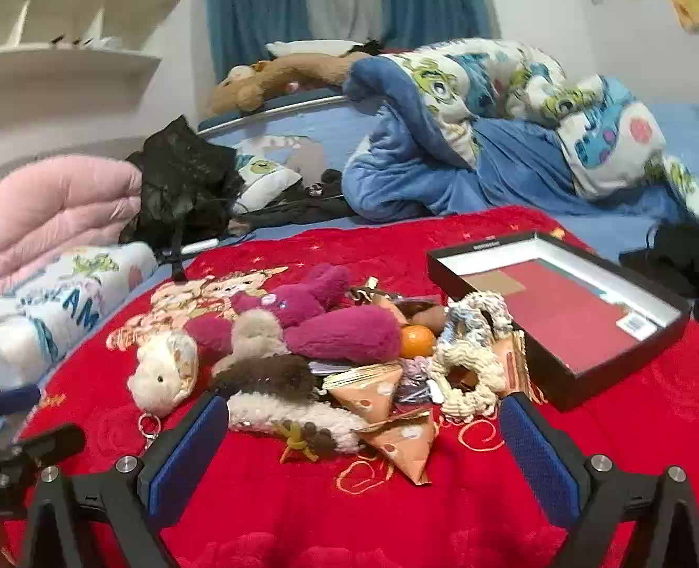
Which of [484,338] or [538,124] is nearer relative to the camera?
[484,338]

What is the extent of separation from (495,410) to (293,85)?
147.7 cm

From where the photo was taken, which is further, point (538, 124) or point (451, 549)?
point (538, 124)

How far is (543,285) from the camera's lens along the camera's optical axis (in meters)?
0.369

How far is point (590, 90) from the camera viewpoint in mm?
652

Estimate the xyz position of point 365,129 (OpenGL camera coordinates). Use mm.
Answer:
(64, 655, -1251)

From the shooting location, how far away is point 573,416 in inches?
7.28

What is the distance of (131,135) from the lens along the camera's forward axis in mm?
1332

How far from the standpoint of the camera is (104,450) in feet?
0.697

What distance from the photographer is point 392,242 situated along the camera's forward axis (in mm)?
664

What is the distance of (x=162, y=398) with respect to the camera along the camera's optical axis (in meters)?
0.251

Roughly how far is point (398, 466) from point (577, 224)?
0.731m

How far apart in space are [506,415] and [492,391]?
11.9 centimetres

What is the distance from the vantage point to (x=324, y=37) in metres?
1.572

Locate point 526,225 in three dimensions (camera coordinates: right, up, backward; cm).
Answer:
(38.7, 13.4, -62.5)

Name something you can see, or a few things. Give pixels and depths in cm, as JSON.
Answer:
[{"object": "magenta plush", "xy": [334, 335], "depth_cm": 24.8}]

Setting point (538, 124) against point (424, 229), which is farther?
point (538, 124)

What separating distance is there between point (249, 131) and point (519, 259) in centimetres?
132.8
